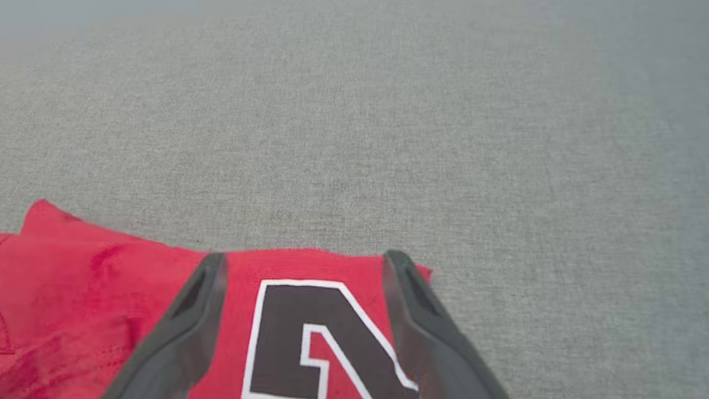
What's the distance from my viewpoint to the jersey at column 71, row 310?
=> 16 cm.
Less than 50 cm from the camera: is that where the spot at column 266, row 243 is?
=> Yes.
Tell me if the spot at column 442, row 66 is beyond 33 cm from the camera.
=> No.
For this image, determine the depth of the spot at column 169, row 71.
=> 29 cm.
What's the camera's distance to the spot at column 447, row 123?
=> 23 cm.
What is the true 3D distance from the spot at column 344, row 45 to the jersey at column 71, row 310?
=> 23 cm.
How much more depth does the spot at column 344, row 45 have than the spot at column 485, row 242?
=> 9 cm.
Distance of the spot at column 447, row 123 relative to the spot at column 485, row 242?
=> 7 cm.
